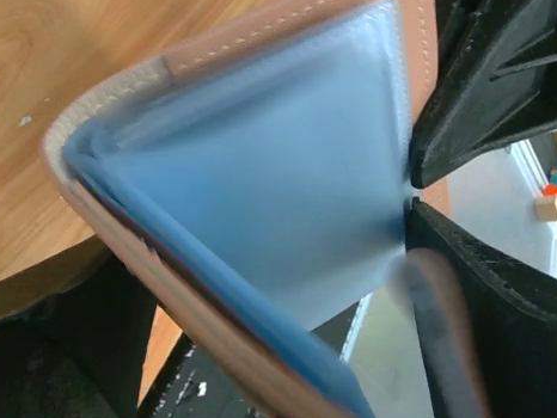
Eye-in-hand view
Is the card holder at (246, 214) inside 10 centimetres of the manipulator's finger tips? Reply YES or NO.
YES

